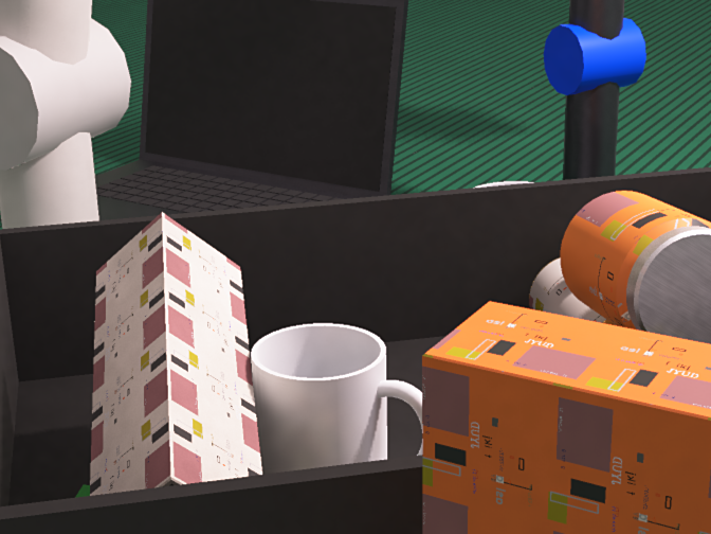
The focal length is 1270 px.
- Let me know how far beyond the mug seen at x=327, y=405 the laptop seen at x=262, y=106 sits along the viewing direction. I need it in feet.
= 2.1
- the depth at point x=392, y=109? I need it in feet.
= 4.2
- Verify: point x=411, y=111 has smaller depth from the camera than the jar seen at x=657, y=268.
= nope
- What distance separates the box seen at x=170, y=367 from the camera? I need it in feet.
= 2.3
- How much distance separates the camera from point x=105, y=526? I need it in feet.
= 1.9
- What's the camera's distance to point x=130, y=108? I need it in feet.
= 5.7
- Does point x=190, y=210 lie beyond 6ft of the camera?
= nope
